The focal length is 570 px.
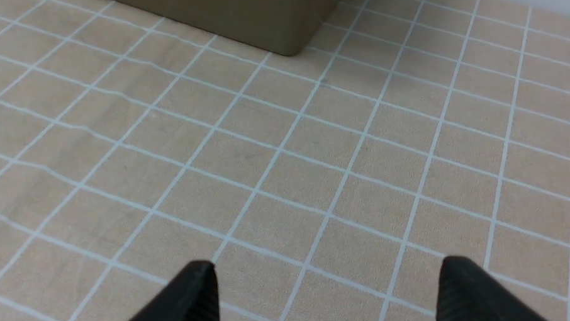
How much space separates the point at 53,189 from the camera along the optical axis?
0.35 meters

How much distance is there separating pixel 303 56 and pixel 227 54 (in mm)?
60

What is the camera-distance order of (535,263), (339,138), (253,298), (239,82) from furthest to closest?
1. (239,82)
2. (339,138)
3. (535,263)
4. (253,298)

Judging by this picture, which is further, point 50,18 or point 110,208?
point 50,18

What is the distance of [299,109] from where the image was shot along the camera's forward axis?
41.1 centimetres

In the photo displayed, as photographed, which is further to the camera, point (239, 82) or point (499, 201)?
point (239, 82)

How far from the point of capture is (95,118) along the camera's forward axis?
0.39m

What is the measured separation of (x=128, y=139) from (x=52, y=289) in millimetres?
113

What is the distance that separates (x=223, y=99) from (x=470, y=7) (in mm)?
266

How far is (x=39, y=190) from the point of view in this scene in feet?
1.13

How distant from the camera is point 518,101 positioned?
43.5 centimetres

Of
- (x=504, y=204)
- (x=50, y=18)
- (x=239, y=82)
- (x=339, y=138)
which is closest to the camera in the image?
(x=504, y=204)

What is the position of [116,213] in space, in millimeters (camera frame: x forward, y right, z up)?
(337, -98, -31)

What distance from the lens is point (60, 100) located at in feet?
1.31

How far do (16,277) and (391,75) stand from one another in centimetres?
29.3

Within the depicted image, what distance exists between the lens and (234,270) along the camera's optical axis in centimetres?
31.6

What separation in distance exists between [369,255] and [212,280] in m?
0.23

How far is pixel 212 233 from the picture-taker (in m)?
0.33

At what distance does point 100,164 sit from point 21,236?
63 millimetres

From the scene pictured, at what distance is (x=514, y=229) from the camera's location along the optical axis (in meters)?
0.35

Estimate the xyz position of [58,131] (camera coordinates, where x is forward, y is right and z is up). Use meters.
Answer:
(0.379, -0.147, 0.019)

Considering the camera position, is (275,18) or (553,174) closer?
(553,174)

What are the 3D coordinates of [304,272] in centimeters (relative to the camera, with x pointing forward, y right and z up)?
(31.8, 1.1, -6.2)
